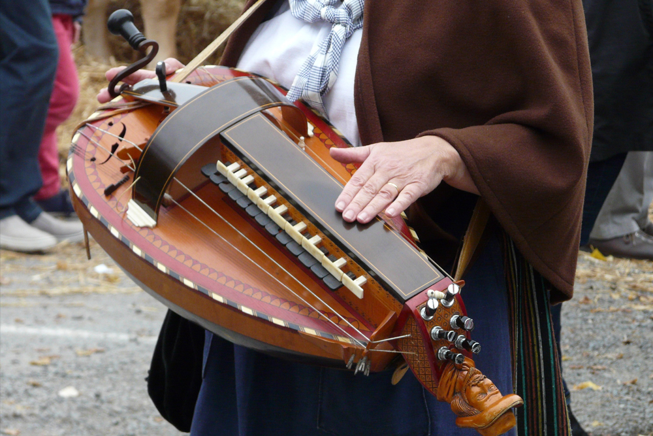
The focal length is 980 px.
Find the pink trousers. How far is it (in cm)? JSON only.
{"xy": [57, 106], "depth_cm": 288.5}
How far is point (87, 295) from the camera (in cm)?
233.3
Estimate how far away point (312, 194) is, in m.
0.93
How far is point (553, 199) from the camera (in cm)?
96.3
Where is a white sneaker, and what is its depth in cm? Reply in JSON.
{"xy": [59, 227], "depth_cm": 267.6}
